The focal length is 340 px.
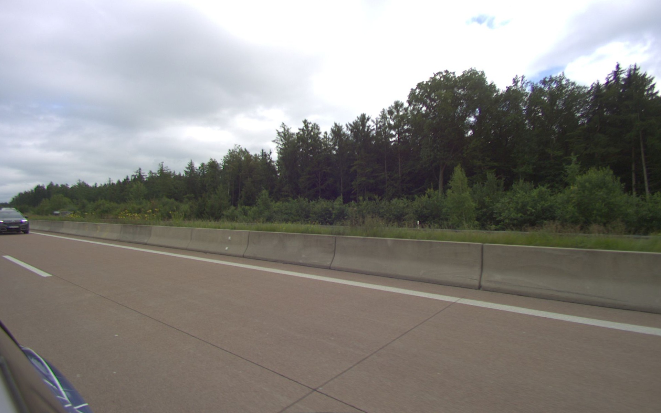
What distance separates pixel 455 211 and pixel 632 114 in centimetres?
3417

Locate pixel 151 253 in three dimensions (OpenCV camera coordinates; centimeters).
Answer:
(-617, 167, 1220)

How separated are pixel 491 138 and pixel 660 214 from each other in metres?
28.9

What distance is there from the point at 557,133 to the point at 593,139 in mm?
5112

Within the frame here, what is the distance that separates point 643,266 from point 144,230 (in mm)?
16872

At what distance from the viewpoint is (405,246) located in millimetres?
7371

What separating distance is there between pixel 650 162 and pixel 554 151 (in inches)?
463

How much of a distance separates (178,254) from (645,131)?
65.2 metres

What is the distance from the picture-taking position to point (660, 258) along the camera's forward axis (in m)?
4.85

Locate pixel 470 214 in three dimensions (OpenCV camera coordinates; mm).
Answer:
(16696, 983, 39625)

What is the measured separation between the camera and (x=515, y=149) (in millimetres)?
55613

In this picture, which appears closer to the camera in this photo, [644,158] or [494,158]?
[644,158]

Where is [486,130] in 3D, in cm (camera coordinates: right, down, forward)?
(2572, -1160, 5470)

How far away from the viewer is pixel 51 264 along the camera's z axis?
32.4 ft

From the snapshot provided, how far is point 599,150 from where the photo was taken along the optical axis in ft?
168

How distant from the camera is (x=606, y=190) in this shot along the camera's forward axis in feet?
102

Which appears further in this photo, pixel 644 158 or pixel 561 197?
pixel 644 158

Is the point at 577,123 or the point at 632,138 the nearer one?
the point at 632,138

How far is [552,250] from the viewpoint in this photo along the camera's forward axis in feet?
18.7

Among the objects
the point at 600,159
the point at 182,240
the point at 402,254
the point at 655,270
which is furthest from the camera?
the point at 600,159

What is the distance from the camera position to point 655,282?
4873 millimetres

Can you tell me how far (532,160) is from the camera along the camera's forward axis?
54.9 m

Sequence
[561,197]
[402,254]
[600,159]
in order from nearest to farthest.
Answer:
[402,254], [561,197], [600,159]
